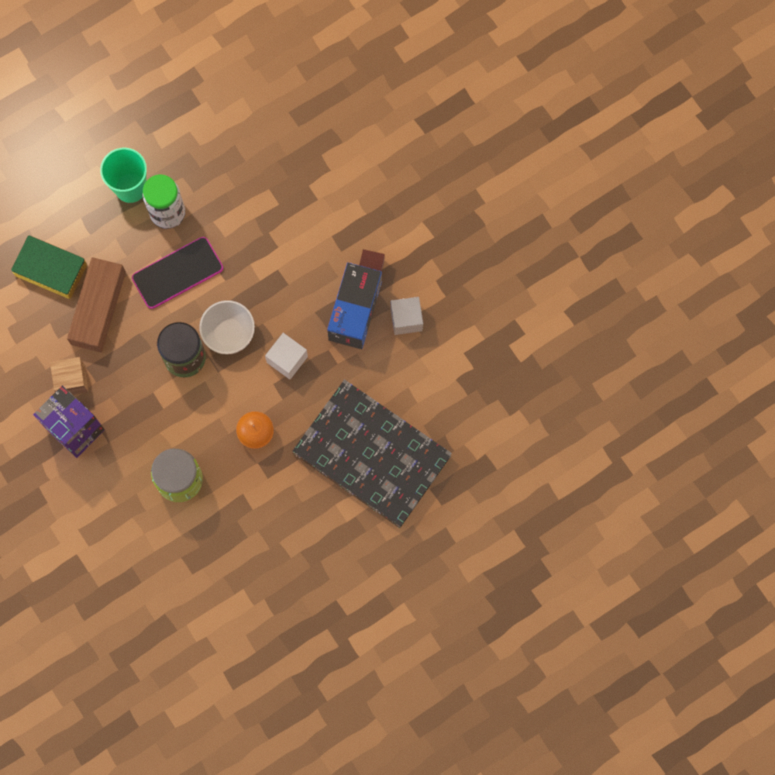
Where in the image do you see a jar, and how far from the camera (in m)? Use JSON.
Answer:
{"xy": [177, 475], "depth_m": 2.971}

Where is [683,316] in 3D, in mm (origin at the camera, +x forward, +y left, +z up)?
(3139, -526, 126)

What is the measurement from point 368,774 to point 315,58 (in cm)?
128.9

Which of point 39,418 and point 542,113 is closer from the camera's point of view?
point 39,418

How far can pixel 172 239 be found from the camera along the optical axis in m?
3.16

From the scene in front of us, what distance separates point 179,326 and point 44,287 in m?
0.29

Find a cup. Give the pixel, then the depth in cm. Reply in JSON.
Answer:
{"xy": [125, 173], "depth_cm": 318.1}

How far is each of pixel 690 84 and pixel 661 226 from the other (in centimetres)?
28.0

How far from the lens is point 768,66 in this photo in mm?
3246

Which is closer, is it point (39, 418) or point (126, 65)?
point (39, 418)

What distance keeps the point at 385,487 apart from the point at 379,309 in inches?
12.84

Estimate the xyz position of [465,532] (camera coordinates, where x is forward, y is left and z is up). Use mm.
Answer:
(3049, -135, -250)

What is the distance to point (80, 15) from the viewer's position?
128.22 inches

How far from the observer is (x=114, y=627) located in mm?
3008

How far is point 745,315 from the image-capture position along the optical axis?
123.64 inches

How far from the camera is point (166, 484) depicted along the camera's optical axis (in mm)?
2968

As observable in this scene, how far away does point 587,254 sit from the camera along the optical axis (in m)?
3.16

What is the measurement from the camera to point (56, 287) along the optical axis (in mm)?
3104
